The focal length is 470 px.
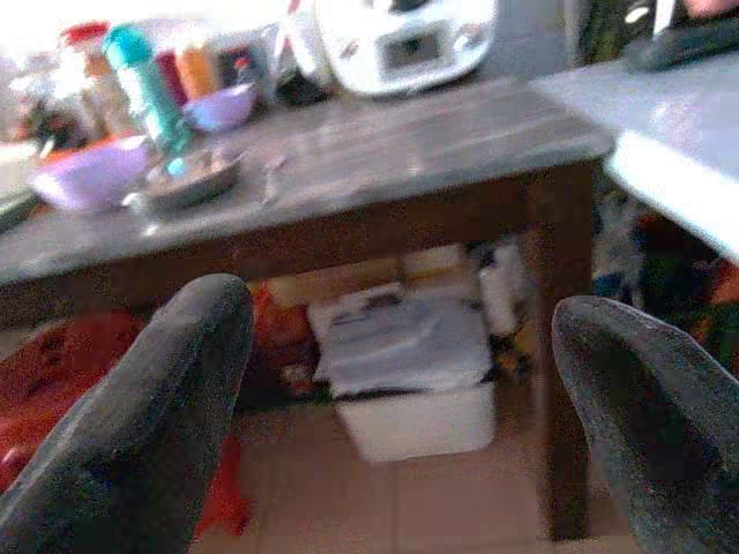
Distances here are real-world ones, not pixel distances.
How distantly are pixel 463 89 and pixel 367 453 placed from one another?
2.502 ft

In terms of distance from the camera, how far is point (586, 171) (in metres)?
0.44

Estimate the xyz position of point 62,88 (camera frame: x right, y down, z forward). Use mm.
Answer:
(-671, -410, 1011)

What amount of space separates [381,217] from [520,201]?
136mm

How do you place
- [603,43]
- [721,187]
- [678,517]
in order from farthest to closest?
[603,43], [721,187], [678,517]

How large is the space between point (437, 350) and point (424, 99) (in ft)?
1.52

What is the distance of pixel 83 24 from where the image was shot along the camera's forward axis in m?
0.94

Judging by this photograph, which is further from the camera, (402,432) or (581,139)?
(402,432)

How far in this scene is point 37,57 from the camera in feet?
3.26

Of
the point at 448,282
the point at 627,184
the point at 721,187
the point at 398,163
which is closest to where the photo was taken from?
the point at 721,187

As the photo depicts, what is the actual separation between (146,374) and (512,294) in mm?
995

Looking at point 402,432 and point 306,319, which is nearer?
point 402,432

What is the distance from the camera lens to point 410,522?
909 mm

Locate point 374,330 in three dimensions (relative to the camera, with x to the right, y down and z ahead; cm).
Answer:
(0.6, 11.5, 99.7)

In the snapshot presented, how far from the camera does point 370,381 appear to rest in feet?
2.98

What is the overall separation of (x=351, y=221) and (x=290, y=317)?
28.45 inches

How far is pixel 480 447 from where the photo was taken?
1011 mm

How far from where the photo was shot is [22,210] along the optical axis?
669 mm

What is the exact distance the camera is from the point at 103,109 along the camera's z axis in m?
0.75

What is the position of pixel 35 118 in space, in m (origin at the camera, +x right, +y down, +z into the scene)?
(-0.682, -0.322, 0.944)

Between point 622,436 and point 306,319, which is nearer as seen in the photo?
point 622,436

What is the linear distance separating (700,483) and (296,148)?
2.098 feet

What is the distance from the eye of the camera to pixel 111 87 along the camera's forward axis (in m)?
0.76
